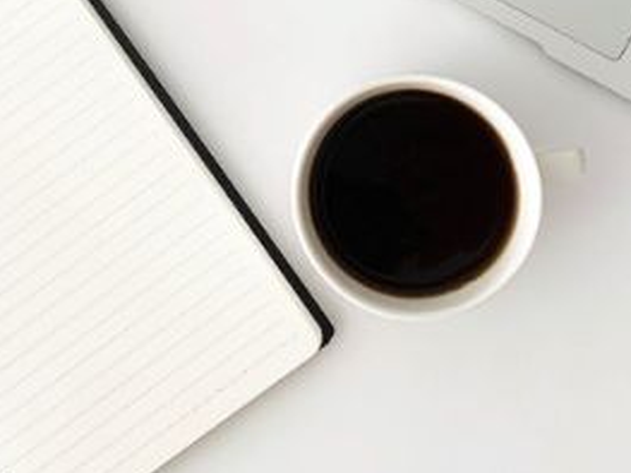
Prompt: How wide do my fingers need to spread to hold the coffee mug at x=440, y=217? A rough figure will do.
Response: 9 cm

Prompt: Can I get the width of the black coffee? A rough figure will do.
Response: 8 cm

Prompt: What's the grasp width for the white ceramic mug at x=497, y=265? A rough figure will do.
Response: 9 cm

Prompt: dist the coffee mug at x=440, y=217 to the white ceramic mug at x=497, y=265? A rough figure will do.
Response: 3 cm

